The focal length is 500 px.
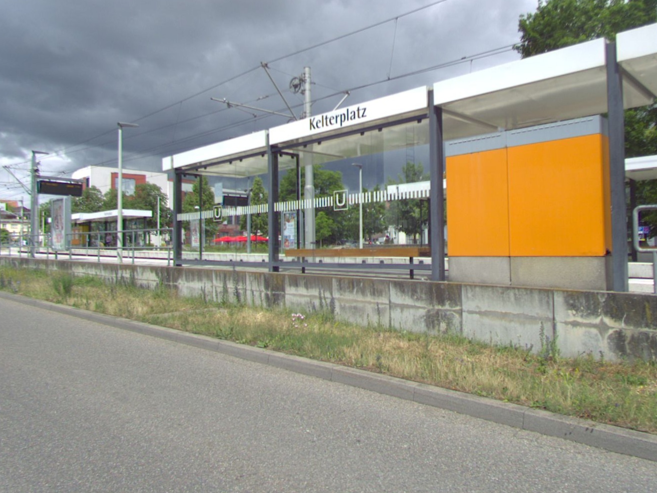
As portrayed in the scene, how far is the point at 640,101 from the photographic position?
6.69 m

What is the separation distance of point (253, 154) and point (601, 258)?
6820mm

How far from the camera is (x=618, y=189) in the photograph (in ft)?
17.0

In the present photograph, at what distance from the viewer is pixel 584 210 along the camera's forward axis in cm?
558

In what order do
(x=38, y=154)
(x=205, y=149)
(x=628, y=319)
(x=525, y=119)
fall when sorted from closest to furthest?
1. (x=628, y=319)
2. (x=525, y=119)
3. (x=205, y=149)
4. (x=38, y=154)

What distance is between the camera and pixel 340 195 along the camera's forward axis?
323 inches

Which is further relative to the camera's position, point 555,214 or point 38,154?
point 38,154

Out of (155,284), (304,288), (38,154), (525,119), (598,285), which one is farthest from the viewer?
(38,154)

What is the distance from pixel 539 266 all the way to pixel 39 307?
10293mm

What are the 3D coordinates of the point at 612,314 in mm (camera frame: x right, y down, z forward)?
(3016, 699, 5188)

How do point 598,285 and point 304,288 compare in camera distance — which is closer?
point 598,285

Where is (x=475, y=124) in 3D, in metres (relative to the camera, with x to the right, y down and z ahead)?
(2.37, -1.91, 7.87)

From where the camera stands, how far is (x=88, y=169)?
79.9 m

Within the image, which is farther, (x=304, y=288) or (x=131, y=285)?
(x=131, y=285)

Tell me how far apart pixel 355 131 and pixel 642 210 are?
4298 millimetres

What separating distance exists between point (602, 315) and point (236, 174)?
376 inches

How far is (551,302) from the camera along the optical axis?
18.6 feet

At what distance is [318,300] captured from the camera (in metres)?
8.33

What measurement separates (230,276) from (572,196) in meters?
6.71

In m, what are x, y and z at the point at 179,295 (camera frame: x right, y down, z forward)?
(-3.39, 1.08, 11.57)

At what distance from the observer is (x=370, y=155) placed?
10484mm

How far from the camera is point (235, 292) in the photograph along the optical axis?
9642mm

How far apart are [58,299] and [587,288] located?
416 inches
